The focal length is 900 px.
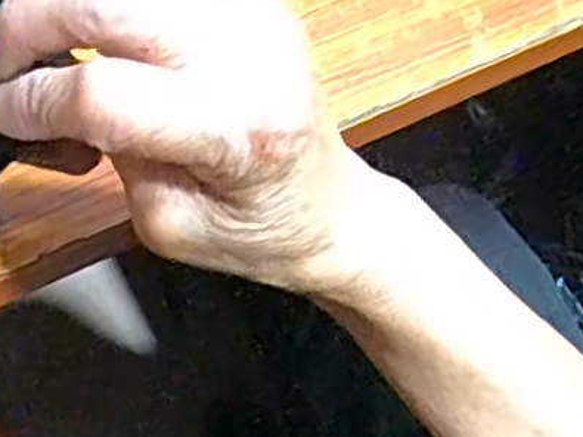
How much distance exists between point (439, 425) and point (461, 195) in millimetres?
526

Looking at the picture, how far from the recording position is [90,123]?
21.8 cm

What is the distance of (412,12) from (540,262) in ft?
1.43

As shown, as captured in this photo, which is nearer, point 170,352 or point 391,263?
point 391,263

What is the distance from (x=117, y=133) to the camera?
219 millimetres

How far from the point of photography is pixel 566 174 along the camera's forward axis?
0.81 meters

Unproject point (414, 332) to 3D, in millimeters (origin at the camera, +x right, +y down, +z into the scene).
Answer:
(39, 37, 298)

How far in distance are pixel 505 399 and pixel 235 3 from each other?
0.533 feet

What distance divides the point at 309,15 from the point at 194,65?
179 millimetres

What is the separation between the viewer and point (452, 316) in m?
0.31

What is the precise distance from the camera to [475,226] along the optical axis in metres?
0.83

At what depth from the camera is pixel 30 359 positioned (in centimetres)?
88.9

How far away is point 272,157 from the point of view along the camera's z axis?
0.23 meters

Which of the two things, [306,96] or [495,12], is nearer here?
[306,96]

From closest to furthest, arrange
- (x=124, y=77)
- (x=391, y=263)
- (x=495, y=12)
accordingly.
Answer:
(x=124, y=77) < (x=391, y=263) < (x=495, y=12)

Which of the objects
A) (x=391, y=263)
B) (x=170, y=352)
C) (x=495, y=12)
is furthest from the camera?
(x=170, y=352)

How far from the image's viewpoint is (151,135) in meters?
0.22

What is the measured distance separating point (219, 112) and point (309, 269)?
0.07 metres

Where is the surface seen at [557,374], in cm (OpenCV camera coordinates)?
(9.3, 5.5, 33.5)

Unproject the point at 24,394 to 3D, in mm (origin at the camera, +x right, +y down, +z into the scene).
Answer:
(-269, 178, 884)

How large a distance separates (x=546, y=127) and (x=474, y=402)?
1.801ft

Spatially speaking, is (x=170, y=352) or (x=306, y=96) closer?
(x=306, y=96)

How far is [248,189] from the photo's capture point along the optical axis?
24.2 centimetres
